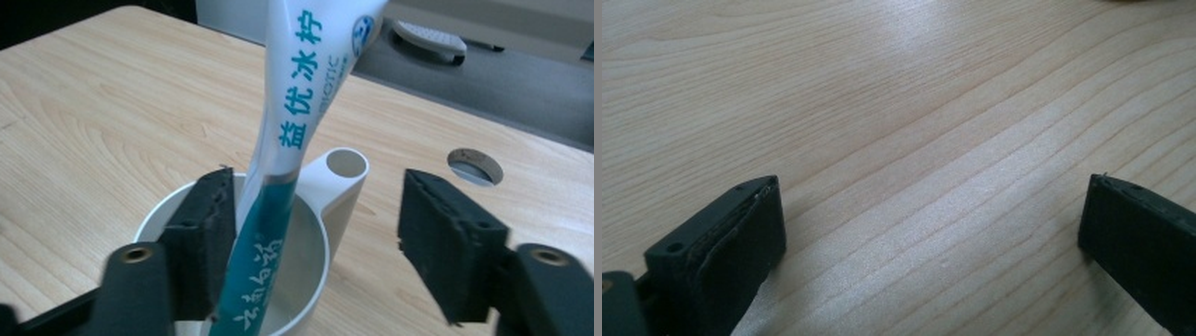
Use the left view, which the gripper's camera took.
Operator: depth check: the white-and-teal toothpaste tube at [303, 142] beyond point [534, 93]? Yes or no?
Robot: no
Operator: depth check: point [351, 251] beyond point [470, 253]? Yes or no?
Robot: yes
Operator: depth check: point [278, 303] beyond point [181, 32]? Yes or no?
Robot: no
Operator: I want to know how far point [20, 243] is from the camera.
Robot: 22.4 cm
